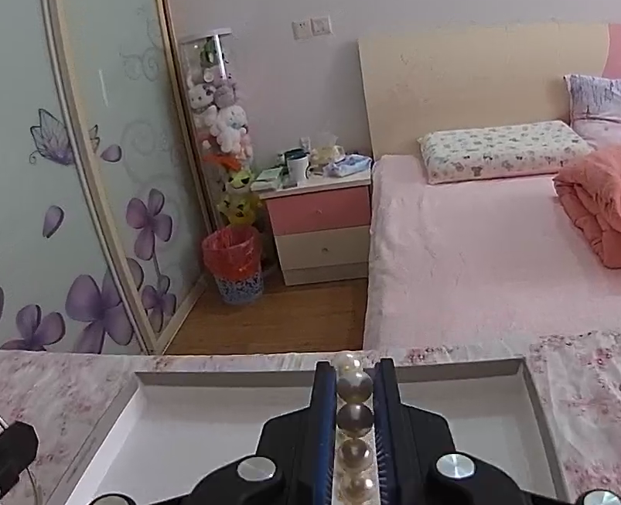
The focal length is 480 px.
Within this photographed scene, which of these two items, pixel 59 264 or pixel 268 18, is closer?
pixel 59 264

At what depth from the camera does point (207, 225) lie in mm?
2405

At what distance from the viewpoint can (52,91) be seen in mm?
1326

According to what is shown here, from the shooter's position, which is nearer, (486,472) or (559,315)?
(486,472)

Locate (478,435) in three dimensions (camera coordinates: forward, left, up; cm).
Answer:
(29.7, -11.3, -12.6)

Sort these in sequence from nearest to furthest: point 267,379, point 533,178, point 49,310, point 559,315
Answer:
point 267,379 → point 559,315 → point 49,310 → point 533,178

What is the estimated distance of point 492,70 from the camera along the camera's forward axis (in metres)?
1.870

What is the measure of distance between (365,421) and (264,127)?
7.225ft

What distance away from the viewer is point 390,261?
1.240 metres

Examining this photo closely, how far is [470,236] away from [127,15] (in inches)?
63.43

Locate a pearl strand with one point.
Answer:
[356,477]

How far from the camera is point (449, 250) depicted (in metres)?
1.222

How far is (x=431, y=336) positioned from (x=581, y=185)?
744mm

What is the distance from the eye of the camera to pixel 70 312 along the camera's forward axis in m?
1.368

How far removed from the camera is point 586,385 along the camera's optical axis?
1.027 ft

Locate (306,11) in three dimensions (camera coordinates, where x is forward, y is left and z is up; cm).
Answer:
(196.3, 3.6, 108.6)

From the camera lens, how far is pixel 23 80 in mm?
1188

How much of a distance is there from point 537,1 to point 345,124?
1079mm
